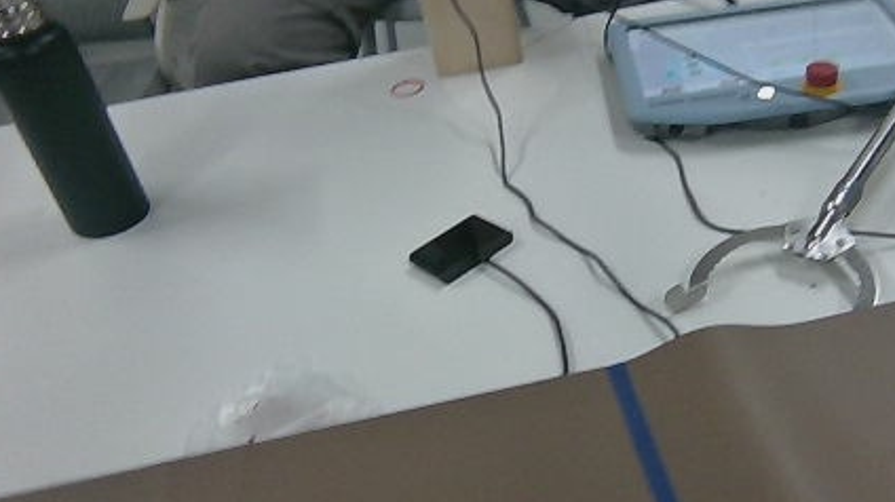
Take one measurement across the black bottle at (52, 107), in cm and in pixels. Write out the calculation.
Actual span: about 5.4 cm
Opposite edges: (18, 126), (94, 85)
Span in the image = sqrt((94 - 18)^2 + (126 - 85)^2) = 86 px
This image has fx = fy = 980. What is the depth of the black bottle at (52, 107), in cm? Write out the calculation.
Depth = focal length * actual span / span in the image = 980 * 5.4 / 86 = 61.5 cm
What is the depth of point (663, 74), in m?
0.773
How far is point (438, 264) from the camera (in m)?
0.597
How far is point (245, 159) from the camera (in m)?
0.748
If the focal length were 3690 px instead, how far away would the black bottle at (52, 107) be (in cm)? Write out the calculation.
Depth = focal length * actual span / span in the image = 3690 * 5.4 / 86 = 231.7 cm
